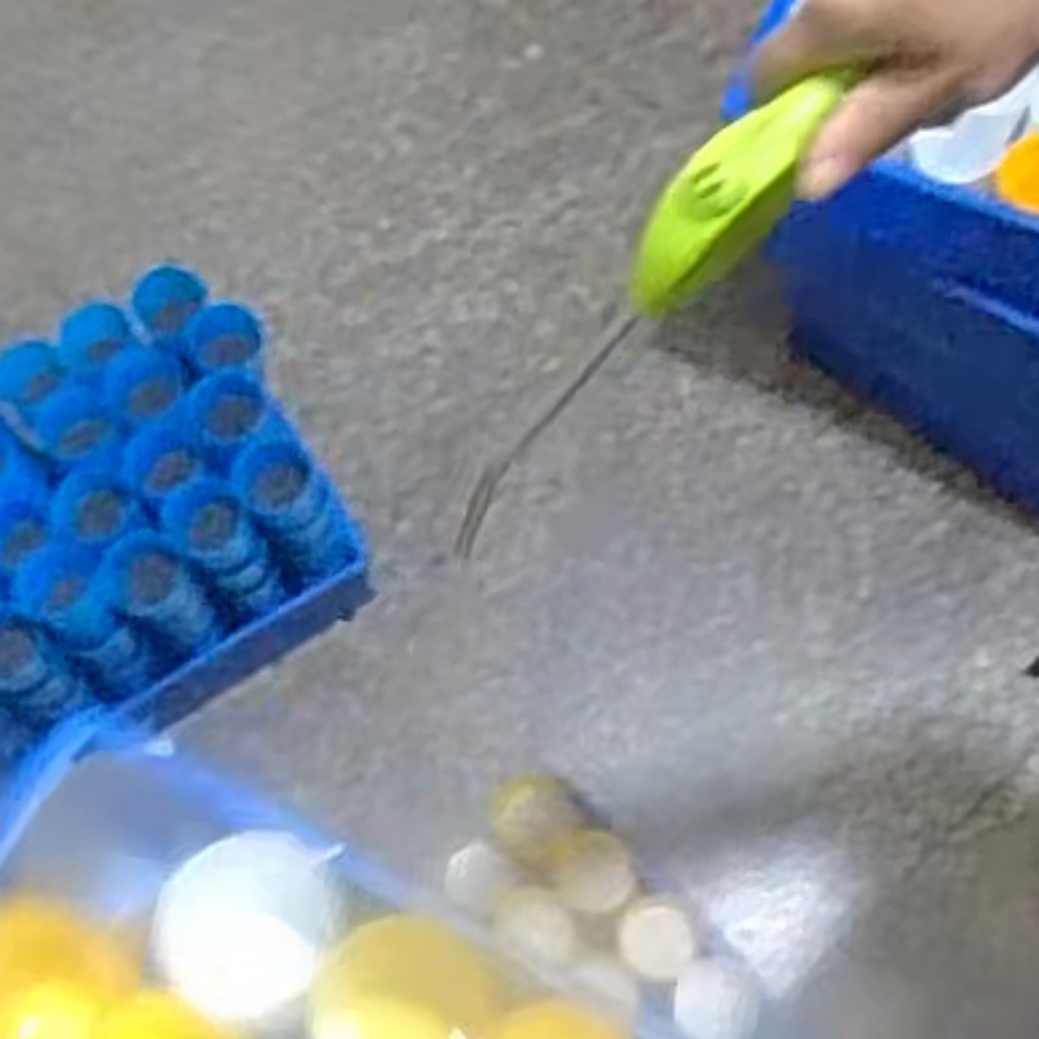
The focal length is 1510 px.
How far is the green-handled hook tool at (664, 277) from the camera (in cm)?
46.1
